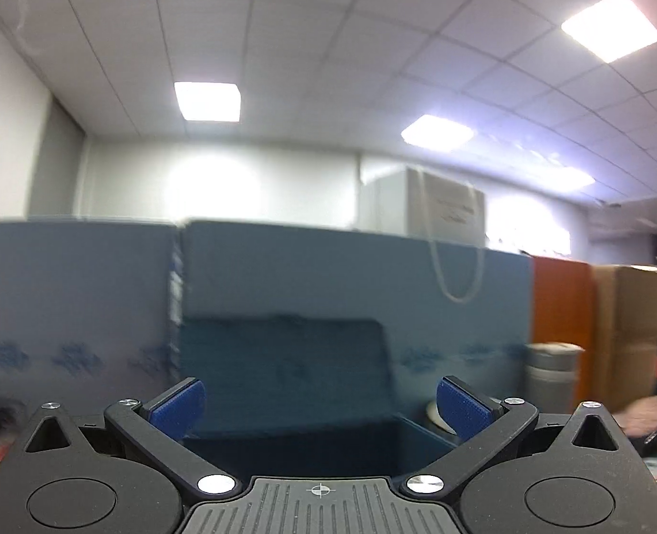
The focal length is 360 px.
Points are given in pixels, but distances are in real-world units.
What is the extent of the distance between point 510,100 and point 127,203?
3994 millimetres

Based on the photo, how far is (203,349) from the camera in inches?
11.26

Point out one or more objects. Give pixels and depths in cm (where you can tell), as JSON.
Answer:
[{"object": "white paper bag", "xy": [446, 213], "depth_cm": 43.5}, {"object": "blue partition wall", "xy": [83, 299], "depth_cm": 28.5}, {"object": "orange panel", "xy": [560, 308], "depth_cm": 52.2}, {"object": "cardboard box", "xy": [631, 327]}, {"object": "open dark blue box", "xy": [302, 437], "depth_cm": 28.2}]

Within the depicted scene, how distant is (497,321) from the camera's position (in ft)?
1.426

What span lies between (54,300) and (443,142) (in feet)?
13.373

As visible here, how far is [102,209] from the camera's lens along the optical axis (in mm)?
3390

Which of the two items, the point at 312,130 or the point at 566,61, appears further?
the point at 312,130

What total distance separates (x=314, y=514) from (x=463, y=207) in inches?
18.05

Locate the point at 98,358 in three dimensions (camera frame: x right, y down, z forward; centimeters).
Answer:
(-22.5, 8.5, 28.7)

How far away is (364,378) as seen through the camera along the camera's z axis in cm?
32.8

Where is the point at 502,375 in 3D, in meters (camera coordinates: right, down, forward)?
(0.243, 0.147, 0.435)

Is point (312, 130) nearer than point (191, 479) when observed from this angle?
No

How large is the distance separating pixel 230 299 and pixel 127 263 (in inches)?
4.32

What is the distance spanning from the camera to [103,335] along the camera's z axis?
291 millimetres

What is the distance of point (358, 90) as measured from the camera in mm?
2838

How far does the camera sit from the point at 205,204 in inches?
146.22

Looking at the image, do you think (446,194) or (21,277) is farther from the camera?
(446,194)

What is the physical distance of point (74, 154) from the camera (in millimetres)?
3036
